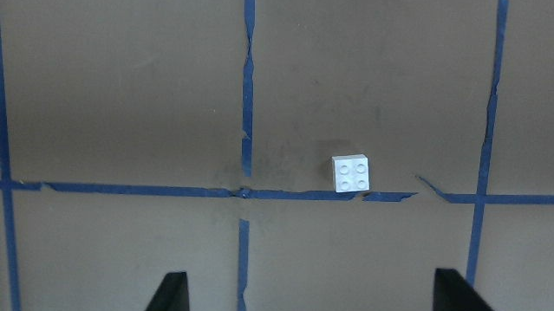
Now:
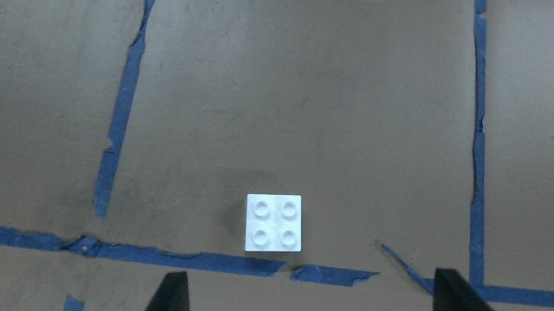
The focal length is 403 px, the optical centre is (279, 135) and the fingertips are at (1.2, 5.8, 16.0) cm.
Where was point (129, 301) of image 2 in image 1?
[273, 219]
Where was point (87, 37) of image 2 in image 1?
[214, 66]
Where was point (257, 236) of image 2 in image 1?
[342, 184]
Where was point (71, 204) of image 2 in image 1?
[230, 171]
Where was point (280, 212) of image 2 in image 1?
[355, 170]
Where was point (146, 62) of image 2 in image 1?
[256, 77]
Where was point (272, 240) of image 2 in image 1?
[352, 185]
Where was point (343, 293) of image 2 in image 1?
[395, 206]
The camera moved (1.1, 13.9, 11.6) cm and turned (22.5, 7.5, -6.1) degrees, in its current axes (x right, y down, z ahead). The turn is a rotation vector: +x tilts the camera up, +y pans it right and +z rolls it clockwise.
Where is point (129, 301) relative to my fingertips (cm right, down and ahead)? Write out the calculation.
In image 1: (273, 219)
Lens distortion: small
Corrected for the turn = (273, 219) rotated by (-22.5, -7.5, 6.1) degrees = (193, 408)
Shift in y = 408 − 301 = 107 px
Pixels from centre = 408 − 135 = 273 px
Depth = (focal length × move down − pixels from centre × move ahead) / shift = (403 × 13.9 − 273 × 11.6) / 107 = (5601.7 − 3166.8) / 107 = 2434.9 / 107 = 22.8 cm
Right of the camera = (x − centre x) × depth / focal length = (129 − 279) × 22.8 / 403 = -8.5 cm
Down from the camera = (y − centre y) × depth / focal length = (301 − 135) × 22.8 / 403 = 9.4 cm
From the fingertips = (right, down, depth) − fingertips = (-8.5, 9.4, 22.8) − (1.2, 5.8, 16.0) = (-9.7, 3.6, 6.8) cm
Between the fingers? no
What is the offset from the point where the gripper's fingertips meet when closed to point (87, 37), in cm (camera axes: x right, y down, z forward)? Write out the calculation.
In image 1: (214, 66)
Lens distortion: small
Corrected for the turn = (214, 66) rotated by (-22.5, -7.5, 6.1) degrees = (157, 217)
Shift in y = 217 − 37 = 180 px
Pixels from centre = 217 − 135 = 82 px
Depth = (focal length × move down − pixels from centre × move ahead) / shift = (403 × 13.9 − 82 × 11.6) / 180 = (5601.7 − 951.2) / 180 = 4650.5 / 180 = 25.8 cm
Right of the camera = (x − centre x) × depth / focal length = (87 − 279) × 25.8 / 403 = -12.3 cm
Down from the camera = (y − centre y) × depth / focal length = (37 − 135) × 25.8 / 403 = -6.3 cm
From the fingertips = (right, down, depth) − fingertips = (-12.3, -6.3, 25.8) − (1.2, 5.8, 16.0) = (-13.5, -12.1, 9.8) cm
Between the fingers? no
